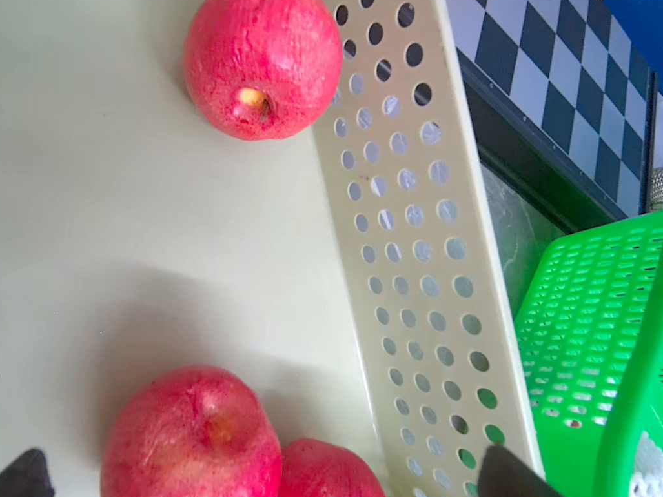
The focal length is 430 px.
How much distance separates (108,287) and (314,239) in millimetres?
102

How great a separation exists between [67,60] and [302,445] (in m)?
0.17

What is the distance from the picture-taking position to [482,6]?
26.5 centimetres

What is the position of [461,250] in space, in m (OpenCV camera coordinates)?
(0.051, 0.000, 0.186)

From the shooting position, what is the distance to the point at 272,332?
20.4 centimetres

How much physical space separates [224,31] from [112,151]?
0.06 m

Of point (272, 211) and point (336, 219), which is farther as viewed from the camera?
point (336, 219)

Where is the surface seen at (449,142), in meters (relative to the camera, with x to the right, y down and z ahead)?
(0.044, -0.039, 0.174)

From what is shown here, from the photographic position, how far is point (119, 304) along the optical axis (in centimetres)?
16.1

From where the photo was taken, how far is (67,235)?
0.493 ft

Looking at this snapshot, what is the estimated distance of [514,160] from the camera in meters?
0.32

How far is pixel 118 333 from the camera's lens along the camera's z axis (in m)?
0.16

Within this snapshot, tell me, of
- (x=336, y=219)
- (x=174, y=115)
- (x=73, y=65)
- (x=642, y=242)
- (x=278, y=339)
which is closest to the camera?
(x=73, y=65)

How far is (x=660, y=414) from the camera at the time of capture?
453 mm

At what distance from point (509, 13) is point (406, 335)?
20.3 cm

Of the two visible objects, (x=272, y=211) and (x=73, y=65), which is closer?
(x=73, y=65)

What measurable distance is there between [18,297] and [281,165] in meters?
0.12

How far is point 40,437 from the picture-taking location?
14.3 cm

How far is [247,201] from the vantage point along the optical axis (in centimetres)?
19.9

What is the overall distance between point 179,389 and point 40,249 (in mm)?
72

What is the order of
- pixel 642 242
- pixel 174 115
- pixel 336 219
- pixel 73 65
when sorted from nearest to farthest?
1. pixel 73 65
2. pixel 174 115
3. pixel 336 219
4. pixel 642 242

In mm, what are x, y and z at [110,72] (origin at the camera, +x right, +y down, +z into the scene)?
(-90, -67, 162)
